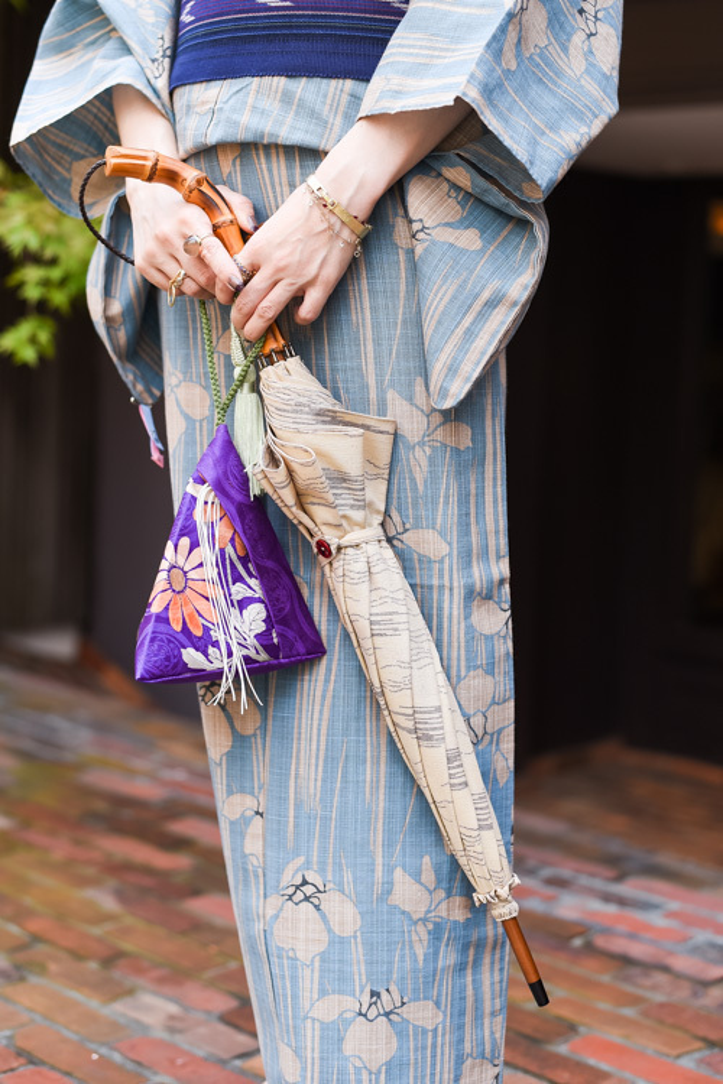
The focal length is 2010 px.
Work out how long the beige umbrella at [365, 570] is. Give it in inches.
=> 29.0
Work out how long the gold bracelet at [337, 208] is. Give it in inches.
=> 2.5
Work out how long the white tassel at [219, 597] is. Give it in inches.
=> 7.1
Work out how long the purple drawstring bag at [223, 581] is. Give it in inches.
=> 12.3
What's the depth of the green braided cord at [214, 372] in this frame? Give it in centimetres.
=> 166.8
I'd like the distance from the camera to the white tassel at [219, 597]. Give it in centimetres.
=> 159.2
